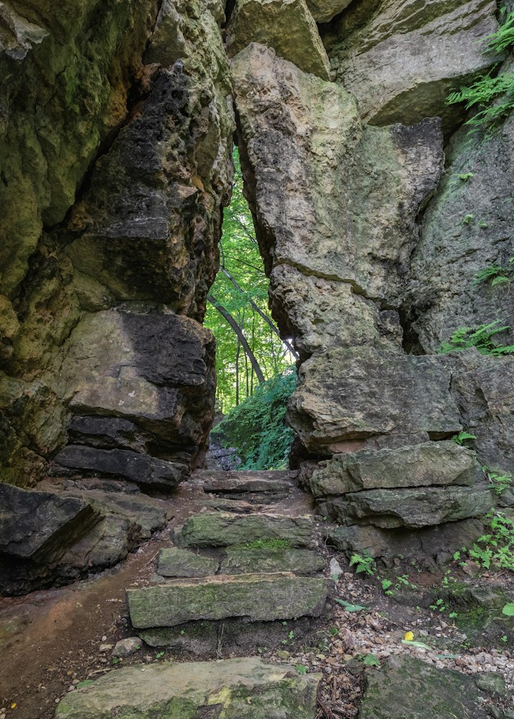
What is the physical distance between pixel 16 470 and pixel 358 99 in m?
9.87

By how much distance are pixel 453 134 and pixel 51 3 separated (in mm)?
8077

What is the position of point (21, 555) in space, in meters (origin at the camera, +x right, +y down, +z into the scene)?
(-2.05, 1.70, 3.60)

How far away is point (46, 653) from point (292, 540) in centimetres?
238

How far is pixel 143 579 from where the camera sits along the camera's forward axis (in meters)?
3.99

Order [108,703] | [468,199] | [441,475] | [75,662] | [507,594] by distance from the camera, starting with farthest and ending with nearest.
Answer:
[468,199] > [441,475] > [507,594] > [75,662] > [108,703]

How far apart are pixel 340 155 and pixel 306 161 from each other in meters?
0.75

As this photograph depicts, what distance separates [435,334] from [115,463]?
5.80 metres

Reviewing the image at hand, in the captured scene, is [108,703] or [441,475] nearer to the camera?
[108,703]

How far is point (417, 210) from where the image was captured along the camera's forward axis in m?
8.60

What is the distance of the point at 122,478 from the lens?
5.66 metres

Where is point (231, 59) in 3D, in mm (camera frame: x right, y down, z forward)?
(-583, -6444, 9235)

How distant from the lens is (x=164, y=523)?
5.06 metres

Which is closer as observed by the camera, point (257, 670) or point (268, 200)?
point (257, 670)

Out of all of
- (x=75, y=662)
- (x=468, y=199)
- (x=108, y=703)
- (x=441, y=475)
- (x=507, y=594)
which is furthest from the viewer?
(x=468, y=199)

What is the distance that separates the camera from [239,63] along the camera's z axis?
9065 mm

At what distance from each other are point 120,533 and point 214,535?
982 millimetres

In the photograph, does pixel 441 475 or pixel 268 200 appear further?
pixel 268 200

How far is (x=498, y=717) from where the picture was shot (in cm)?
258

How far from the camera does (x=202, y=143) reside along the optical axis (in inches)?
290

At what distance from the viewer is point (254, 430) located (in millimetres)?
11658

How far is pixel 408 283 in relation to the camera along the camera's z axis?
332 inches

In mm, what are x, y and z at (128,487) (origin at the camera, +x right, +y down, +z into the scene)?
(-1732, 1709, 5633)
